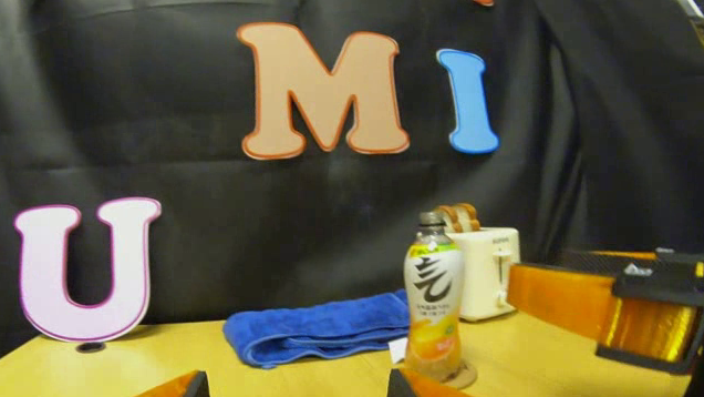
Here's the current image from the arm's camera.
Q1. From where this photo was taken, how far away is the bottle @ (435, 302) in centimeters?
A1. 31.4 cm

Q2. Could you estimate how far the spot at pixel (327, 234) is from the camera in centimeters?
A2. 69.6 cm

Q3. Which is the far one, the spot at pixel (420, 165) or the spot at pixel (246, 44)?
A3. the spot at pixel (420, 165)

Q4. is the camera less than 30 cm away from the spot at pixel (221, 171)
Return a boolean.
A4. false

